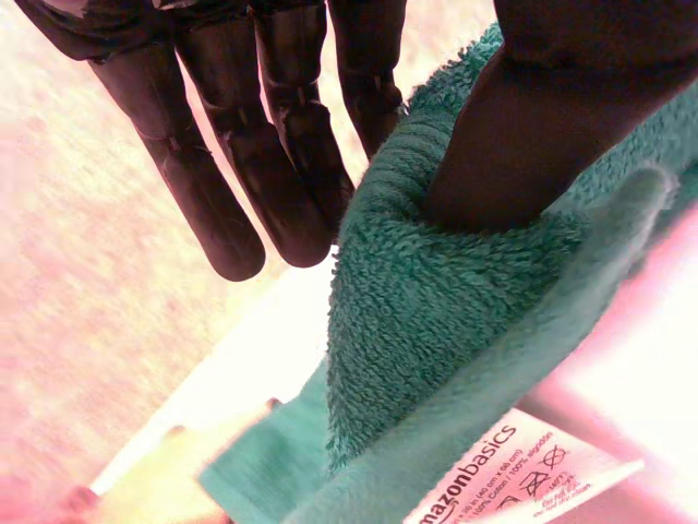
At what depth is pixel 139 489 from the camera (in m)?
0.34

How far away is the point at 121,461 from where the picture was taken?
631 mm

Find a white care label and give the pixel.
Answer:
(513, 469)

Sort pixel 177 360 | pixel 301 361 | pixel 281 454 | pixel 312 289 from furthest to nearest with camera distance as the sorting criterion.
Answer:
pixel 177 360, pixel 312 289, pixel 301 361, pixel 281 454

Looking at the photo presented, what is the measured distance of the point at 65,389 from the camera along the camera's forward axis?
619 millimetres

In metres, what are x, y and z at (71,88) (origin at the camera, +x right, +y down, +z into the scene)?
(-0.394, -0.250, 0.599)

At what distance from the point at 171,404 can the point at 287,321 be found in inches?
10.50

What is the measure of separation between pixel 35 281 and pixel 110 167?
0.19 m

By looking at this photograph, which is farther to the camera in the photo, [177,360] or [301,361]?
[177,360]

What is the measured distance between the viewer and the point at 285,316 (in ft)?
1.86

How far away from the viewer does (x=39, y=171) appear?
59.1 cm

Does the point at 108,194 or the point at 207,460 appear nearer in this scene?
the point at 207,460

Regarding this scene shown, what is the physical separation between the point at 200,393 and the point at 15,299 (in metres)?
0.29

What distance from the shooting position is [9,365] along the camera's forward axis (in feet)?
1.94

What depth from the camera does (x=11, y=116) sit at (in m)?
0.57

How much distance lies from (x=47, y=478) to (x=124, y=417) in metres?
0.13

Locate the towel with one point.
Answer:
(458, 317)

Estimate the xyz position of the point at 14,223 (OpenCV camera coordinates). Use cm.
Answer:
(-46.1, -5.8, 58.3)

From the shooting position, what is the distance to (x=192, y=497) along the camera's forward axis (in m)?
0.29
